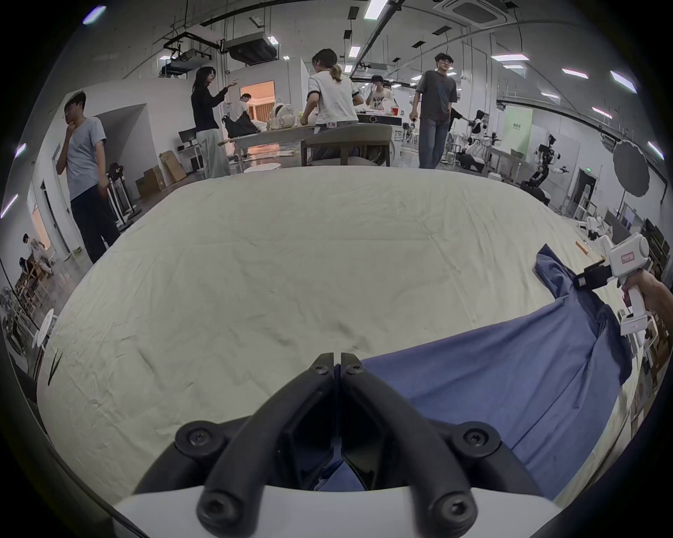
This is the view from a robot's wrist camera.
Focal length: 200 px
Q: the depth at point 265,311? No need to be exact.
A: Approx. 231mm
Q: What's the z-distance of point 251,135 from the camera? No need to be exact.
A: Approx. 1370mm
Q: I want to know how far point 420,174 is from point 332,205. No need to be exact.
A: Approx. 503mm
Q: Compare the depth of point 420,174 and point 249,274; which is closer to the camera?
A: Point 249,274
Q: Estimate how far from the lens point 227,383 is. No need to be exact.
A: Approx. 162mm
